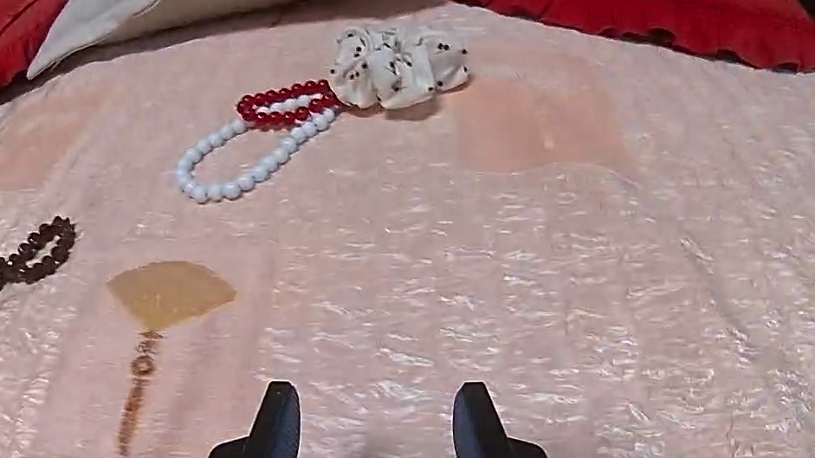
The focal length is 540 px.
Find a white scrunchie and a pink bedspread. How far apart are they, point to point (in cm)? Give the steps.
White scrunchie: at (393, 69), depth ≈ 29.9 cm
Pink bedspread: at (667, 253), depth ≈ 22.2 cm
Gap in the image plane ≈ 16.5 cm
Depth gap = 29.9 − 22.2 = 7.7 cm
Total distance = √(gap in the image plane² + depth gap²) = √(16.5² + 7.7²) = 18.2 cm
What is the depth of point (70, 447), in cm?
19.5
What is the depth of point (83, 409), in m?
0.21
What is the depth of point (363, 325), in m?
0.22
